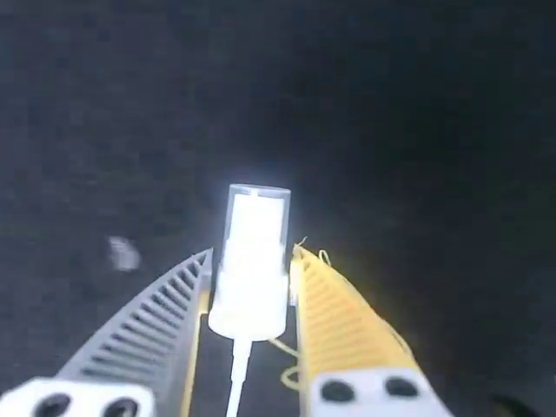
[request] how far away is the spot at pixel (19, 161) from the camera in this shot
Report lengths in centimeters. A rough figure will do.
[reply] Maybe 13 cm.
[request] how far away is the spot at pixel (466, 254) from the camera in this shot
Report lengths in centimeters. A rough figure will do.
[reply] Maybe 15 cm.
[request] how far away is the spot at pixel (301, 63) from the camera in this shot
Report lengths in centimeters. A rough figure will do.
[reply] Maybe 11 cm.
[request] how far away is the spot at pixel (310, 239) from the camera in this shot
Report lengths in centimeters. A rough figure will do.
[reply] Maybe 15 cm.
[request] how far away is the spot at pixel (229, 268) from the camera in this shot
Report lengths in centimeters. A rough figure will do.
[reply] Maybe 12 cm.
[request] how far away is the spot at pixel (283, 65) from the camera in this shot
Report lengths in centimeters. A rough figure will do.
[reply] Maybe 11 cm.
